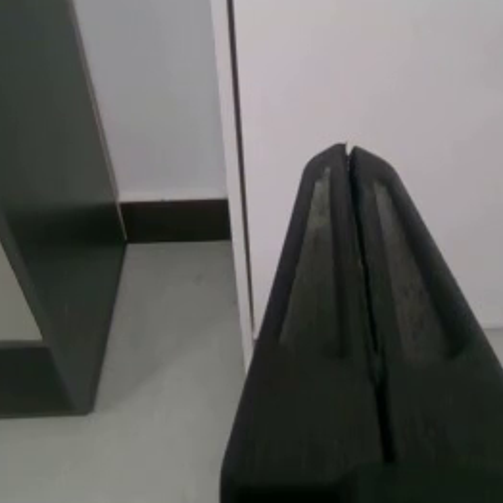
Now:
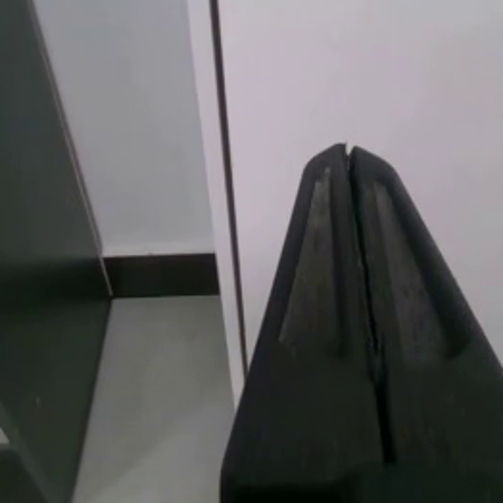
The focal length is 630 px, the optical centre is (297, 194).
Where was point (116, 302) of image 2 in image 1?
[130, 247]
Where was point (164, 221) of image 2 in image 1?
[175, 169]
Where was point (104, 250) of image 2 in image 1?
[120, 196]
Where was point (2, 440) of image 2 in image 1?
[38, 341]
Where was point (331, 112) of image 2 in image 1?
[318, 22]
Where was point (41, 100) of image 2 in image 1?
[69, 50]
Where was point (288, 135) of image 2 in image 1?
[284, 43]
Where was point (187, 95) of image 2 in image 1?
[197, 48]
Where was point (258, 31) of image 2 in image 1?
out of view
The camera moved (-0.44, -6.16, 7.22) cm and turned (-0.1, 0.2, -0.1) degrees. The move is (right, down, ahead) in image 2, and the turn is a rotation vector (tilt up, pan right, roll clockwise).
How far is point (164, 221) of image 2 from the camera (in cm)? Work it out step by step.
Match in image 1: (175, 169)
Lens distortion: small
Without the rotation = (175, 169) rotated by (0.1, -0.2, 0.1) degrees = (173, 168)
Shift in y = 168 - 221 = -53 px
Pixels from centre = 168 - 194 = -26 px
Depth = (focal length * move down - pixels from centre * move ahead) / shift = (630 * (-6.16) - (-26) * 7.22) / (-53) = (-3880.8 - (-187.72)) / (-53) = -3693.08 / (-53) = 69.7 cm
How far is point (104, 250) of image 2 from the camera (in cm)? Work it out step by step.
Match in image 1: (120, 196)
Lens distortion: small
Without the rotation = (120, 196) rotated by (0.1, -0.2, 0.1) degrees = (118, 195)
Shift in y = 195 - 250 = -55 px
Pixels from centre = 195 - 194 = 1 px
Depth = (focal length * move down - pixels from centre * move ahead) / shift = (630 * (-6.16) - 1 * 7.22) / (-55) = (-3880.8 - 7.22) / (-55) = -3888.02 / (-55) = 70.7 cm
